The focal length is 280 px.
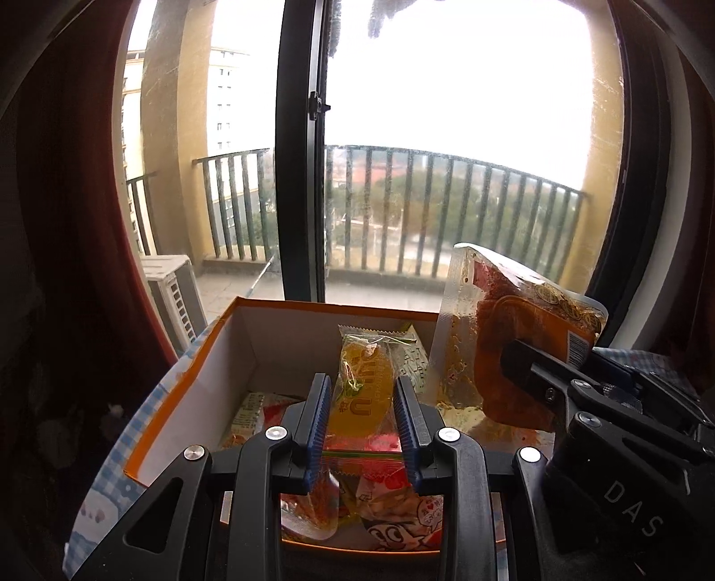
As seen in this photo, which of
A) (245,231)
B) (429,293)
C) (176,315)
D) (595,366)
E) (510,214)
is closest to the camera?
(595,366)

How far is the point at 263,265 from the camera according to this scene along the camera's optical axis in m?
2.205

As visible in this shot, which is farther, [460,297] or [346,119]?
[346,119]

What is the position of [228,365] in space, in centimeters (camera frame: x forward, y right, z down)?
(27.9, -14.8, 6.0)

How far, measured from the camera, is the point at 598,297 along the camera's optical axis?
1.715ft

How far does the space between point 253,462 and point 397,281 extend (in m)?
0.626

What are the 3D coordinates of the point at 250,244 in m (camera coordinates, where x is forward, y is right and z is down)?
(2.210, -0.959, -0.590)

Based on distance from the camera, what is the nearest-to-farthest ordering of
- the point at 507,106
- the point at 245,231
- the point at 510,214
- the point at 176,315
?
1. the point at 507,106
2. the point at 510,214
3. the point at 176,315
4. the point at 245,231

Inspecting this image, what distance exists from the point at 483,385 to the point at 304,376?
27.3cm

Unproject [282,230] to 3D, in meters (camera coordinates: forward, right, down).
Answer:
(0.552, -0.167, -0.174)

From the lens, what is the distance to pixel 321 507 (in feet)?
0.544

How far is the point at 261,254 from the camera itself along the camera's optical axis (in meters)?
2.257

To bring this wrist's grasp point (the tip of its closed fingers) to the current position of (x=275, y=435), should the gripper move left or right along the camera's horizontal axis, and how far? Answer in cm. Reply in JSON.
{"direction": "left", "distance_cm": 2.6}

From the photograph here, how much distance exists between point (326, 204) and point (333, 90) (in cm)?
26.3

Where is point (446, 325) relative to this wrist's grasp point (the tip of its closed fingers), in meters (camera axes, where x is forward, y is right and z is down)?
(0.011, 0.045, -0.028)

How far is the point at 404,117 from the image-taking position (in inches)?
17.64

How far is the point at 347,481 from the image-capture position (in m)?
0.174

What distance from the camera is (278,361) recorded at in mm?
354

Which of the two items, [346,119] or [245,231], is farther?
[245,231]

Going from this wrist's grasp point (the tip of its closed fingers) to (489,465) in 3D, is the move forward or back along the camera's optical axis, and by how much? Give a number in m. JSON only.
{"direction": "back", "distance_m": 0.064}

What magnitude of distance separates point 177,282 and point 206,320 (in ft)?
1.223

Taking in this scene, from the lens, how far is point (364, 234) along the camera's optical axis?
61.1 centimetres

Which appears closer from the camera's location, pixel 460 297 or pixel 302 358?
pixel 460 297

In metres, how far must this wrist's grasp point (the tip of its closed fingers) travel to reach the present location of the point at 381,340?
0.023

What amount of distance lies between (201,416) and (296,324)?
0.493ft

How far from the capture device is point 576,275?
1.831ft

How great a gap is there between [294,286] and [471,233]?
1.394 ft
